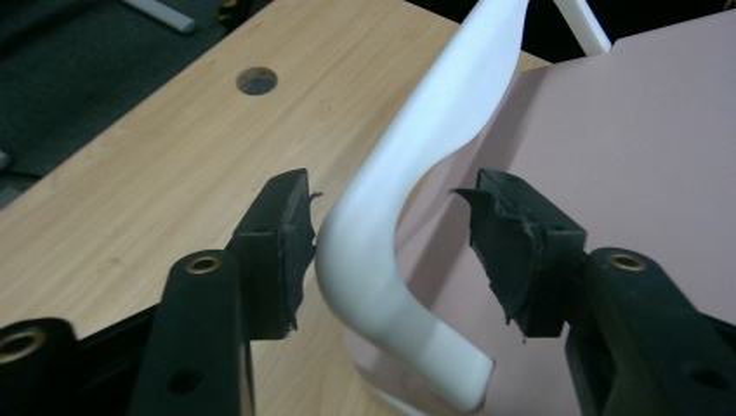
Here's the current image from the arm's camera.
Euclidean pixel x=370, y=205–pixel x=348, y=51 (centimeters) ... 44
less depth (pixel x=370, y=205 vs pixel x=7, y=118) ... pixel x=370, y=205
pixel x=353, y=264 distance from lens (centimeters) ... 11
